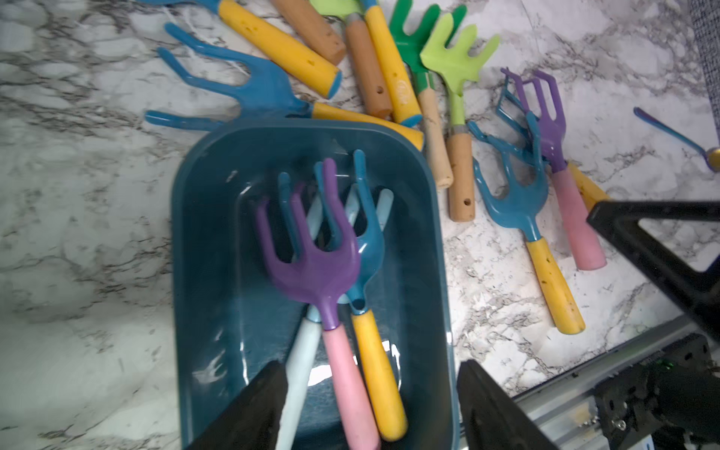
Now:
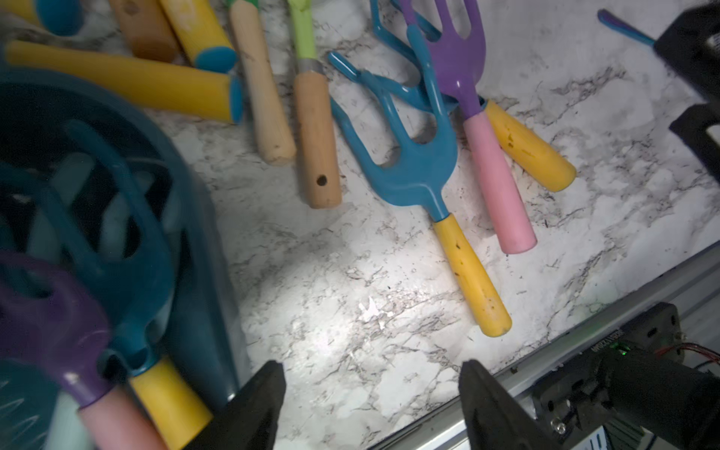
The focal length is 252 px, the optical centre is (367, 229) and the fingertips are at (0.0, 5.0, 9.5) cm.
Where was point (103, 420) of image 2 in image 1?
[337, 342]
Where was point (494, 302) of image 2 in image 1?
[573, 305]
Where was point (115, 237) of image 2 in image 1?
[351, 222]
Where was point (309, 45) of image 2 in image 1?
[461, 116]
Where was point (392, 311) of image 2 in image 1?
[495, 306]
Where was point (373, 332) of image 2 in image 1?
[482, 320]
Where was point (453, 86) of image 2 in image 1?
[547, 150]
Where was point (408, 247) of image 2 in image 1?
[507, 258]
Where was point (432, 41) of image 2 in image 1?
[537, 121]
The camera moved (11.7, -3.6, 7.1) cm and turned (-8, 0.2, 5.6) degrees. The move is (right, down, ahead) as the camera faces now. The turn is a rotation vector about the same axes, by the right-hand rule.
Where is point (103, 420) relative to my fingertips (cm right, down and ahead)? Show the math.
Same point in image 1: (337, 342)
Lens distortion: small
With the camera's turn undone = (337, 342) rotated by (8, -0.2, -5.6) degrees = (347, 304)
Parallax in x = 347 - 103 = 244 px
Pixels from centre = 347 - 367 = -20 px
Depth = (focal length · move right - pixels from centre · move ahead) / parallax = (252 · 11.7 - (-20) · 7.1) / 244 = (2948.4 - (-142)) / 244 = 3090.4 / 244 = 12.7 cm
Right of the camera ≈ -13.4 cm
Down from the camera ≈ 9.0 cm
Offset = (right, down, depth) - fingertips = (-13.4, 9.0, 12.7) - (0.0, 5.0, 9.5) = (-13.4, 4.0, 3.2) cm
Would the fingertips close on that exact spot? no
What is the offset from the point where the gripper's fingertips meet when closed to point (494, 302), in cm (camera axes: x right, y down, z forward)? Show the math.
Same point in image 1: (573, 305)
Lens distortion: small
With the camera's turn undone = (573, 305) rotated by (8, -0.2, -5.6) degrees = (571, 248)
Parallax in x = 571 - 494 = 77 px
Pixels from centre = 571 - 367 = 204 px
Depth = (focal length · move right - pixels from centre · move ahead) / parallax = (252 · 11.7 - 204 · 7.1) / 77 = (2948.4 - 1448.4) / 77 = 1500 / 77 = 19.5 cm
Right of the camera ≈ 9.8 cm
Down from the camera ≈ 5.3 cm
Offset = (right, down, depth) - fingertips = (9.8, 5.3, 19.5) - (0.0, 5.0, 9.5) = (9.8, 0.3, 10.0) cm
Would the fingertips close on that exact spot? no
